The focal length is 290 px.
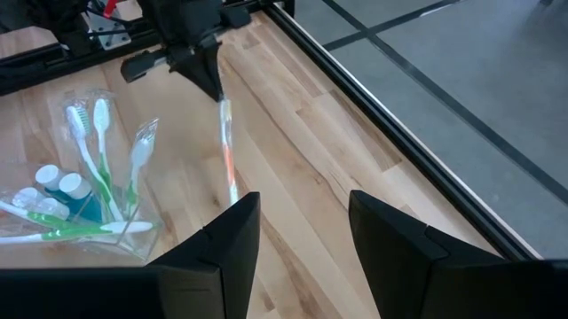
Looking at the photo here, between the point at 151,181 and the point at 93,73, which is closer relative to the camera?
the point at 151,181

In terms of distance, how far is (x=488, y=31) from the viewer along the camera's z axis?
78.43 inches

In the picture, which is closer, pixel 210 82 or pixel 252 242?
pixel 252 242

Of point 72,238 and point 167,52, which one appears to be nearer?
point 72,238

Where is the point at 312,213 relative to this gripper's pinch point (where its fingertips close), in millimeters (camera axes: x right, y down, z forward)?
(31, 56, 279)

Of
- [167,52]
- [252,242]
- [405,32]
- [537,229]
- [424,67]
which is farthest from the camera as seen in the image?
[405,32]

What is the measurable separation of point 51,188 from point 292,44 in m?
0.46

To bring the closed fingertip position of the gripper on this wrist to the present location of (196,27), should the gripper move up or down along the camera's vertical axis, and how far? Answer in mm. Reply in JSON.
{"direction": "up", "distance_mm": 165}

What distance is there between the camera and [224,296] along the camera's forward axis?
6.2cm

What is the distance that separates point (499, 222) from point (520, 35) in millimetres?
2296

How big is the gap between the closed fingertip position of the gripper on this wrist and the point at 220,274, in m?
0.06

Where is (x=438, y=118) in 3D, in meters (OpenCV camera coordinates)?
(0.857, -0.214, 1.573)

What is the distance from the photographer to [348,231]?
1.227 feet

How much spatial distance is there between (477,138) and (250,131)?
150.0 centimetres

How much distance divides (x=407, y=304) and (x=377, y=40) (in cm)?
210.7

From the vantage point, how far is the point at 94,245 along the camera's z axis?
0.34 metres

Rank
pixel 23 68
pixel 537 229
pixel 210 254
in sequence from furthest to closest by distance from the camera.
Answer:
pixel 537 229, pixel 23 68, pixel 210 254

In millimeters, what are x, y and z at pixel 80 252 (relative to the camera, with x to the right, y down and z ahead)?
(-250, 118, 357)

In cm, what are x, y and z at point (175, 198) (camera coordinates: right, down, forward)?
(-14.5, 5.7, 39.6)

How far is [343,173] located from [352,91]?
0.15 meters

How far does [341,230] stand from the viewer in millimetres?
375

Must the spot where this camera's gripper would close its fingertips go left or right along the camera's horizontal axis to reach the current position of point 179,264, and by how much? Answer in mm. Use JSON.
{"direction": "left", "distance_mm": 31}

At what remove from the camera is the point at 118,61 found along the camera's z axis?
542mm

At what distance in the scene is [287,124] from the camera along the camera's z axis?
46.6 cm

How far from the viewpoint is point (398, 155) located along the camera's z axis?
436mm

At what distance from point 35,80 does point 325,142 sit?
514 mm

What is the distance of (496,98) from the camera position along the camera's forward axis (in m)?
1.66
